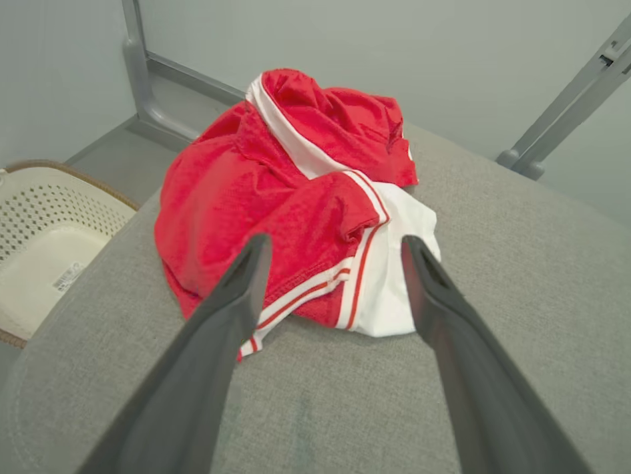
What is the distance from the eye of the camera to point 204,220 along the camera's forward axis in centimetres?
22.3

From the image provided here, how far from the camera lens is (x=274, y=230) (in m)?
0.225

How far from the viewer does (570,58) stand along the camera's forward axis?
0.554 m

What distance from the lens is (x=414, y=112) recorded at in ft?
2.413

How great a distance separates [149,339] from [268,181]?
0.145 metres

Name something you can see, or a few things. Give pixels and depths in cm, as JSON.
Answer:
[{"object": "garment", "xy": [294, 196], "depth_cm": 23.3}, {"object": "cream perforated laundry basket", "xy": [0, 238], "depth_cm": 55.0}]

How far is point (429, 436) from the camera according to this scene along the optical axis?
0.239 meters

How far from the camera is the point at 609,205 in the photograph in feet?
2.362

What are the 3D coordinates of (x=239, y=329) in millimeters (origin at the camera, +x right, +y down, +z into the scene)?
(-19, 22, 80)

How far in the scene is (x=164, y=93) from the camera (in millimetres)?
889

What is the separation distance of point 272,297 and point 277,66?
2.369 ft

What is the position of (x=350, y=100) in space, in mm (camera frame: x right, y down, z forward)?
(33, -131, 308)

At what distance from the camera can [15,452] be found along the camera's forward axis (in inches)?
8.26

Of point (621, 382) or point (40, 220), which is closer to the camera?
point (621, 382)

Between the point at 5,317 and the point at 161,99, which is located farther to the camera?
the point at 161,99

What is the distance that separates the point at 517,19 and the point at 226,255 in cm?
66.2

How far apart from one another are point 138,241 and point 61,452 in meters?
0.157

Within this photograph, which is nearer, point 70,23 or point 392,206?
point 392,206
